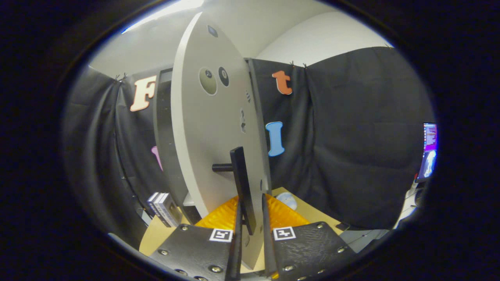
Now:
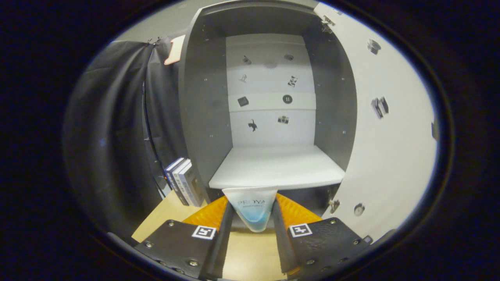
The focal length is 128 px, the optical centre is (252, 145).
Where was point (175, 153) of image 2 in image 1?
[149, 190]
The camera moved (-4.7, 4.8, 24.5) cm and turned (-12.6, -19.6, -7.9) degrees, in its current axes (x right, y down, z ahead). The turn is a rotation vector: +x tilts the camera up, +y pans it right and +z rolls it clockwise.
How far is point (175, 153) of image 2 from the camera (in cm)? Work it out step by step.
Same point in image 1: (149, 190)
Lens distortion: too large to triangulate
Depth ≈ 71.3 cm
